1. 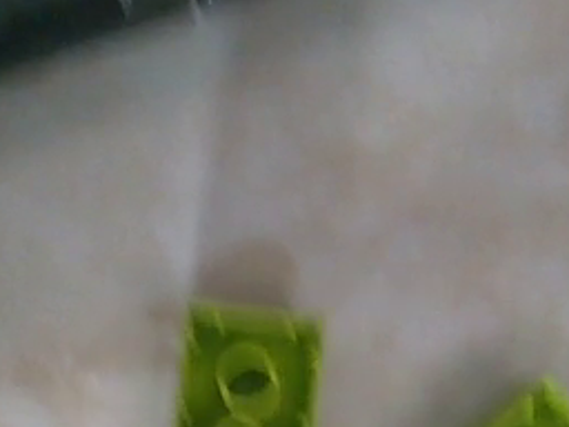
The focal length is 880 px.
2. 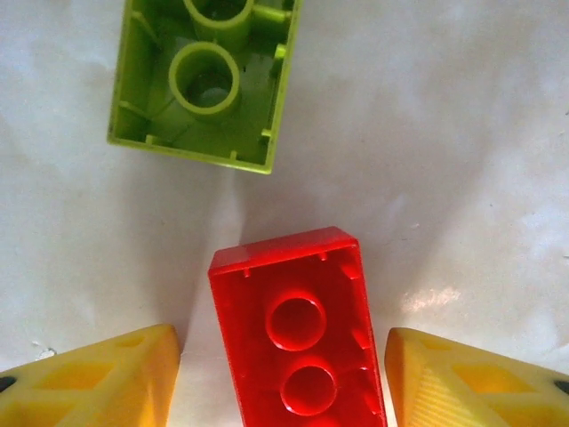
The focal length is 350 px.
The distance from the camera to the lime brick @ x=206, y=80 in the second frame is 0.082 m.
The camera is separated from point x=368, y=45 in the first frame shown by 0.237 m.
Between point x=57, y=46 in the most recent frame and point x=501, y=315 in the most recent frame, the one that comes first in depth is point x=57, y=46 in the most recent frame.
